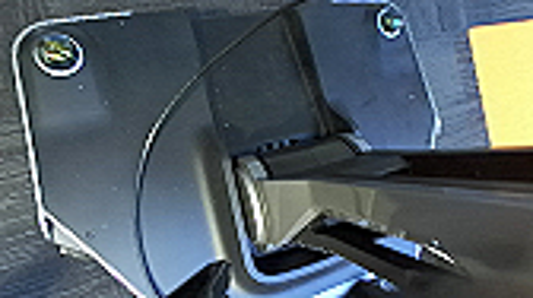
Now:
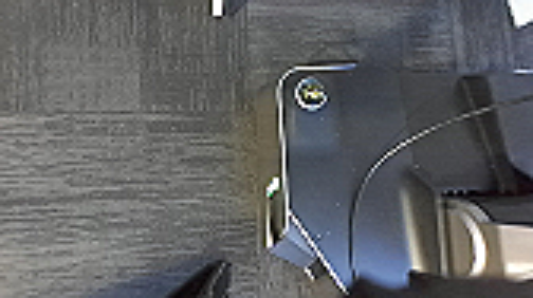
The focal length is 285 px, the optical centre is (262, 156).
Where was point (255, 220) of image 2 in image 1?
hidden
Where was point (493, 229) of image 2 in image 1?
[263, 188]
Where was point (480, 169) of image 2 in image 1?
[301, 115]
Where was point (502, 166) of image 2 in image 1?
[323, 107]
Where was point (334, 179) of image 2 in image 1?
[107, 158]
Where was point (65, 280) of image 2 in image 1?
out of view
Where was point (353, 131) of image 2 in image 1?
[130, 95]
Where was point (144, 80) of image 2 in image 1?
out of view
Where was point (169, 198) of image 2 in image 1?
out of view
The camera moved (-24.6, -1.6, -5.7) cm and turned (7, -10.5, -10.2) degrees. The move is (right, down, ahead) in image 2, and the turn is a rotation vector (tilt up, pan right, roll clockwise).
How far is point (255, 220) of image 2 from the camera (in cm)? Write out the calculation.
Match in image 1: hidden, so can't triangulate
Estimated depth ~ 71.0 cm
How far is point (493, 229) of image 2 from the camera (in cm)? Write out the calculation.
Match in image 1: (263, 188)
Lens distortion: small
Without the rotation = (263, 188) rotated by (-7, 10.5, 10.2) degrees = (307, 229)
Disparity in x = 307 - 493 = -186 px
Pixels from centre = 307 - 262 = 45 px
Depth = (focal length * move right - pixels from centre * move ahead) / disparity = (285 * (-24.6) - 45 * (-5.7)) / (-186) = (-7011 - (-256.5)) / (-186) = -6754.5 / (-186) = 36.3 cm
